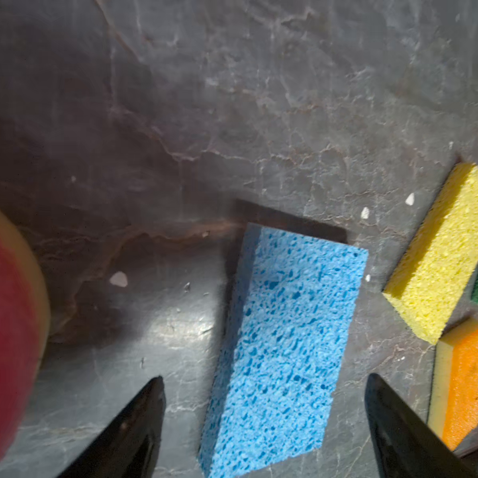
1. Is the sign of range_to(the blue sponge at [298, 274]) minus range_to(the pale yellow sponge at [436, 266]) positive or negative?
negative
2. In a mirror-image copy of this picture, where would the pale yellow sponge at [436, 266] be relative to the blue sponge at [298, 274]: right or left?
left
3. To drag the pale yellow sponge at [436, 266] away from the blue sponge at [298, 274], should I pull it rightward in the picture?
yes
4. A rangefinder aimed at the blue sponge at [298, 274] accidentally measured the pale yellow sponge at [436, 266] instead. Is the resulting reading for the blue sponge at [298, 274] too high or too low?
too high
